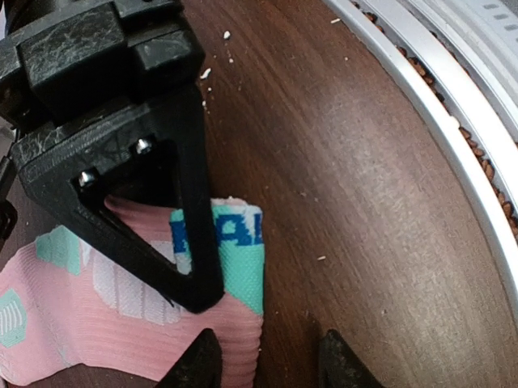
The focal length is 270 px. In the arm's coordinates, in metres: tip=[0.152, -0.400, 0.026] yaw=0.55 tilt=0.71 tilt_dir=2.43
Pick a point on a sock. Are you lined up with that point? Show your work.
Sock: at (74, 309)
Spot straight below the gripper: (279, 332)
Offset right in the picture ≈ -0.108 m
Offset up in the picture ≈ -0.001 m
Picture right, in the arm's axes = (cos(yaw), sin(yaw)) = (cos(0.55), sin(0.55)) = (0.853, 0.523)
Picture up, in the arm's axes = (-sin(yaw), cos(yaw)) = (-0.523, 0.853)
Move = offset right × picture right + offset up × picture up = -0.108 × (0.853, 0.523) + (-0.001) × (-0.523, 0.853) = (-0.092, -0.057) m
New position = tip + move = (0.152, -0.400) + (-0.092, -0.057) = (0.060, -0.457) m
Distance to move = √((-0.092)² + (-0.057)²) = 0.108 m
Lined up (within 0.02 m)? 0.108 ≥ 0.02, so no
